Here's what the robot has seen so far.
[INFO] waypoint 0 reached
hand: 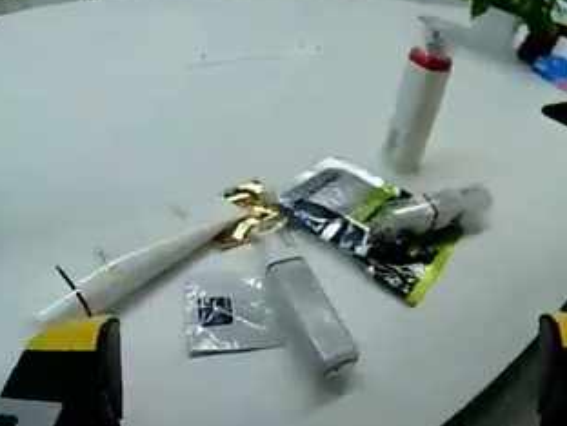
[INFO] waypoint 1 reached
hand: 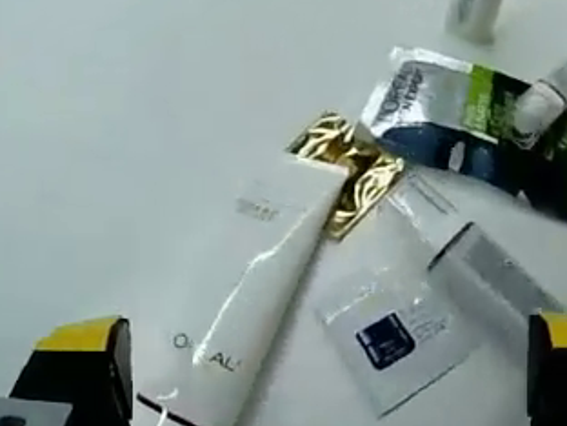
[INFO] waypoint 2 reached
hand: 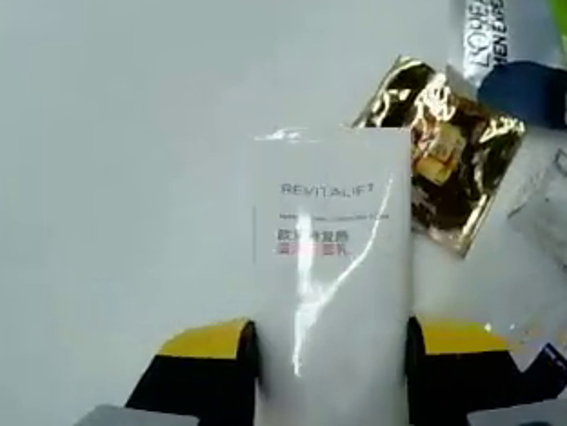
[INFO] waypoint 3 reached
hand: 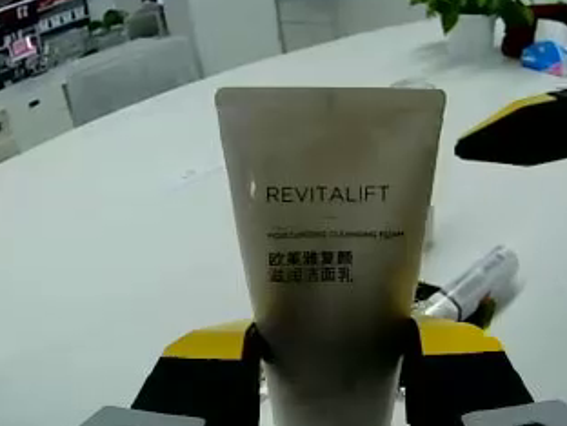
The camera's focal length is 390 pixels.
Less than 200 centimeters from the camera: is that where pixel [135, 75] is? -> Yes
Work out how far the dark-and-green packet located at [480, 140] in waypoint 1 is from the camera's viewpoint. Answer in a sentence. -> The dark-and-green packet located at [480, 140] in waypoint 1 is at a depth of 22.2 centimeters.
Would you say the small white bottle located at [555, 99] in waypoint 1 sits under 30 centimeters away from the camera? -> Yes
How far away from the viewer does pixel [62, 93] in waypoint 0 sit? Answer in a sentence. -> The photo places pixel [62, 93] in waypoint 0 at a depth of 45.0 centimeters.
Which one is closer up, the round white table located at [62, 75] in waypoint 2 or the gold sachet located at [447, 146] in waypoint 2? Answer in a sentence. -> Out of the round white table located at [62, 75] in waypoint 2 and the gold sachet located at [447, 146] in waypoint 2, closest to the camera is the gold sachet.
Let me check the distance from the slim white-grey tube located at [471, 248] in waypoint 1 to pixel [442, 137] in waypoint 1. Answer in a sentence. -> From the slim white-grey tube located at [471, 248] in waypoint 1 to pixel [442, 137] in waypoint 1 it is 9.0 centimeters.
